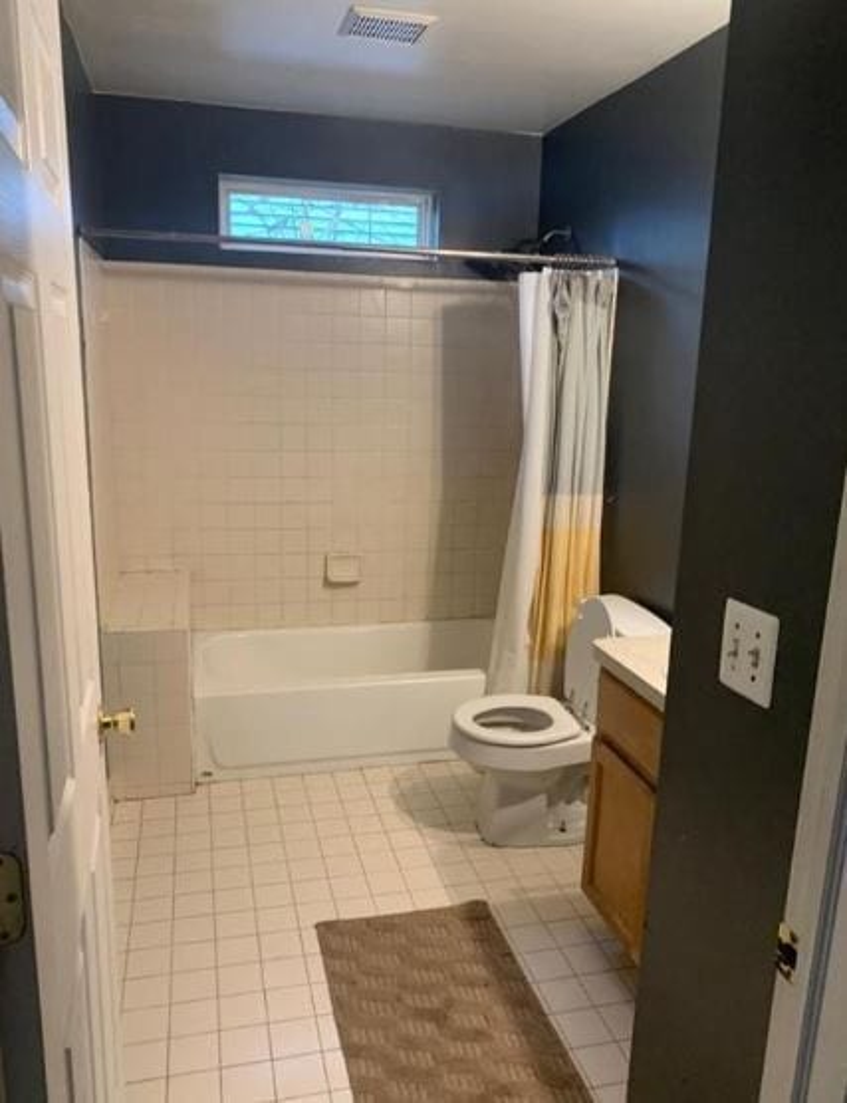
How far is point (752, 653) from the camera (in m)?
1.123
